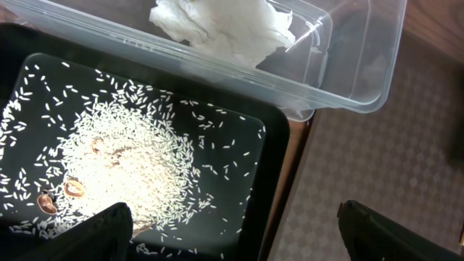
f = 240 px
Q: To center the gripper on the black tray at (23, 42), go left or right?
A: left
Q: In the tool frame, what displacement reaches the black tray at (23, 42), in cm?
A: 18.4 to the left, 5.2 up, 14.6 forward
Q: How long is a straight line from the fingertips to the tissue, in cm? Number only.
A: 19.5
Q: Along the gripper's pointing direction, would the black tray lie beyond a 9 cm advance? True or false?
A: True
